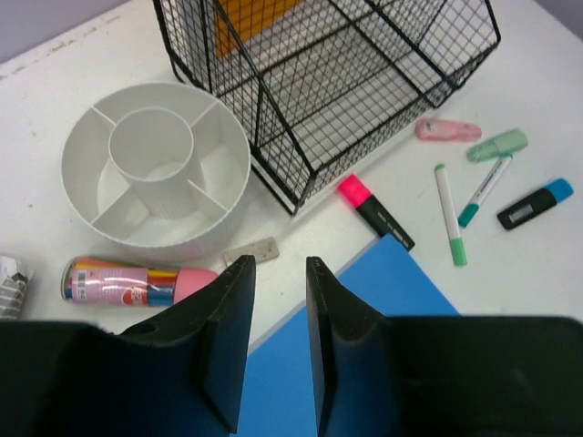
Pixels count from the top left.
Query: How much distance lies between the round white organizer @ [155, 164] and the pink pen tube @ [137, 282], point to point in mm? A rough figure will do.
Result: 103
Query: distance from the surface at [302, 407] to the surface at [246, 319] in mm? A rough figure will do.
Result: 236
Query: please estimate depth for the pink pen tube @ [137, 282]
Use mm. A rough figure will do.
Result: 307
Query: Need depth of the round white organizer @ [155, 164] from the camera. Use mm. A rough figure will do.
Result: 300
